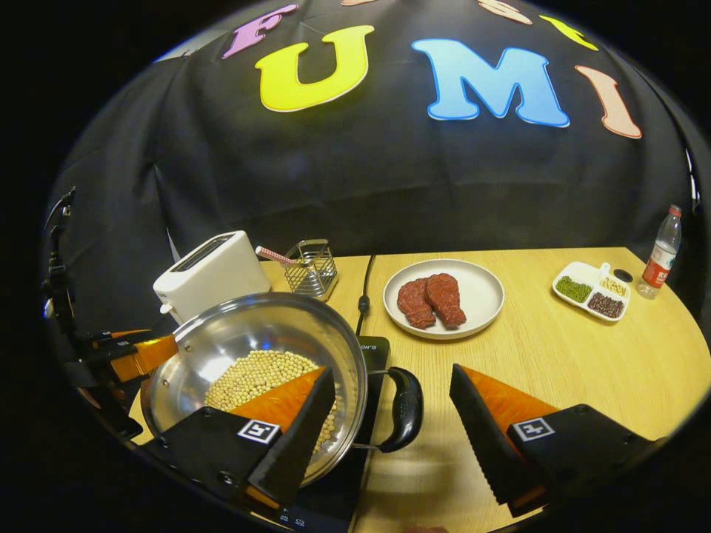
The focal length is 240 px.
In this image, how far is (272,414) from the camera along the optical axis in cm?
8.7

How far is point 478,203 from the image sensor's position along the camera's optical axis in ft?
1.600

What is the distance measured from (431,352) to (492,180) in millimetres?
441

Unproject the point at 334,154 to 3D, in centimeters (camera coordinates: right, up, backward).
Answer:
(-5.9, 29.9, -50.5)

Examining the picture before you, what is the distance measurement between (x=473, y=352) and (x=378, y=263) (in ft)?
1.095

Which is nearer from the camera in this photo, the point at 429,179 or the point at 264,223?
the point at 429,179

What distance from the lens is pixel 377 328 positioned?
370 millimetres

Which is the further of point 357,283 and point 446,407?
point 357,283

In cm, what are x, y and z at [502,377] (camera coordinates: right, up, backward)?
(18.1, -16.2, -22.9)

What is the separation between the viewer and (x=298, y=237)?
2.177 ft

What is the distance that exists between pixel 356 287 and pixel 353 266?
3.73 inches

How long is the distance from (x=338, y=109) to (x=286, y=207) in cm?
32.1

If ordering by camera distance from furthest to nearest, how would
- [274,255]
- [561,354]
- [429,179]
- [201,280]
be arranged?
[429,179] > [274,255] > [201,280] > [561,354]

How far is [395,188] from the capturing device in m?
0.523

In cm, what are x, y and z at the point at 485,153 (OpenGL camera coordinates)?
(27.7, 29.2, -41.7)

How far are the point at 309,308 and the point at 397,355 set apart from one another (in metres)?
0.161

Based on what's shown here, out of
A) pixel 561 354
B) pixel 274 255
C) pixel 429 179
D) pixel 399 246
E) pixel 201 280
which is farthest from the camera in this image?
pixel 399 246

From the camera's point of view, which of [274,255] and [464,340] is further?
[274,255]

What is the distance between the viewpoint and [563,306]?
291mm

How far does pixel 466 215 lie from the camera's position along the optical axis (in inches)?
20.18

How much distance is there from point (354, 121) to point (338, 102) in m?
0.072

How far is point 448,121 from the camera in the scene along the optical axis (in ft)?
1.314

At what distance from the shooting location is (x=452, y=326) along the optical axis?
0.335 meters
